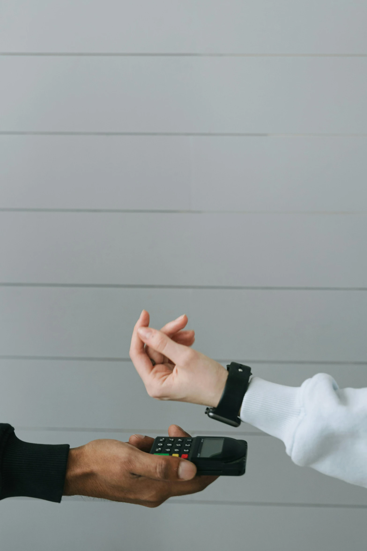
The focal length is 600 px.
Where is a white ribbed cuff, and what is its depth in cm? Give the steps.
Position in the image: (272, 409)
Opposite edges: (249, 384), (294, 433)
Apparent span = sqrt((294 - 249)^2 + (433 - 384)^2) = 67 px
Real span: about 7.7 cm
Distance from the camera = focal length * real span / apparent span = 600 * 7.7 / 67 = 69.0 cm
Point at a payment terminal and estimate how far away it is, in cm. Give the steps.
Position in the image: (206, 453)
Opposite edges: (153, 443), (245, 460)
Apparent span = sqrt((245 - 153)^2 + (460 - 443)^2) = 94 px
Real span: about 11.9 cm
Distance from the camera = focal length * real span / apparent span = 600 * 11.9 / 94 = 76.0 cm
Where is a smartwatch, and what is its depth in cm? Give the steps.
Position in the image: (231, 395)
Opposite edges: (222, 422), (242, 365)
Apparent span = sqrt((242 - 222)^2 + (422 - 365)^2) = 60 px
Real span: about 7.2 cm
Distance from the camera = focal length * real span / apparent span = 600 * 7.2 / 60 = 72.0 cm
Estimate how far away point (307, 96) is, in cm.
103.4
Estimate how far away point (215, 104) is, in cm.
104.2
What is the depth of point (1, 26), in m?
1.041
